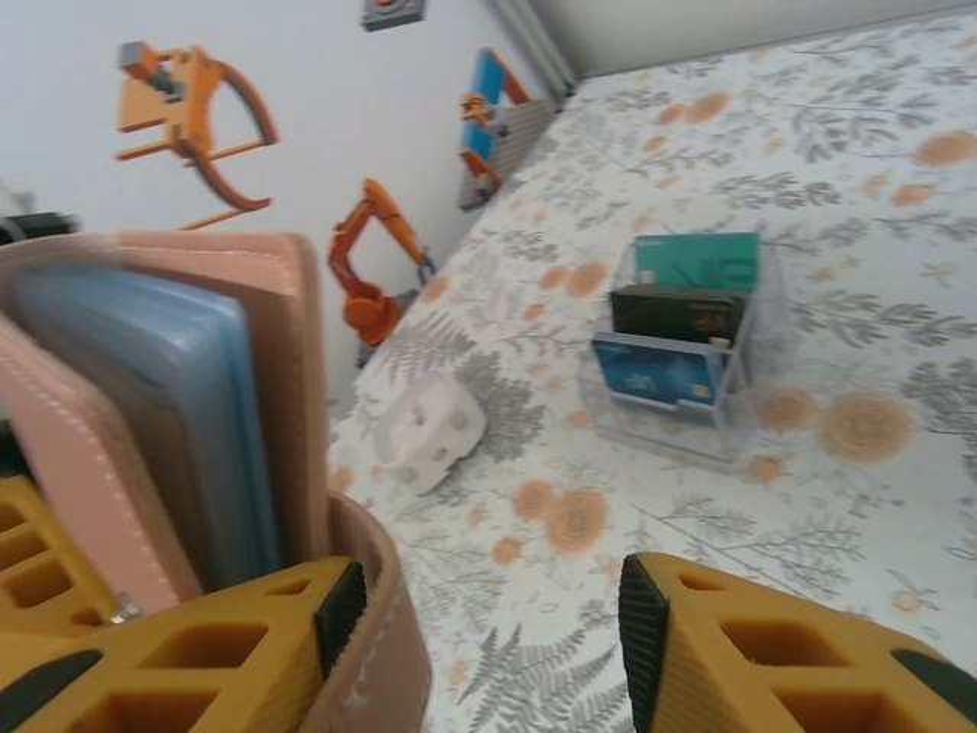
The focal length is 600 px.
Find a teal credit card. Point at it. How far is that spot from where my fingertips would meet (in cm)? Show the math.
Where the fingertips would meet: pixel (493, 584), depth ≈ 9.4 cm
Teal credit card: pixel (673, 260), depth ≈ 37.8 cm
Ahead = object depth - fingertip depth = 37.8 - 9.4 = 28.4 cm
Right of the fingertips ≈ 11.5 cm
Down from the fingertips ≈ -10.0 cm
Total distance = √(ahead² + right² + down²) = √(28.4² + 11.5² + (-10.0)²) = 32.2 cm
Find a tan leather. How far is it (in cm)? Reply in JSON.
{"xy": [86, 461], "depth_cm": 7.4}
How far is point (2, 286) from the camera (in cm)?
9.4
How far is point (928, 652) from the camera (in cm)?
6.3
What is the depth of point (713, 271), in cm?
35.7
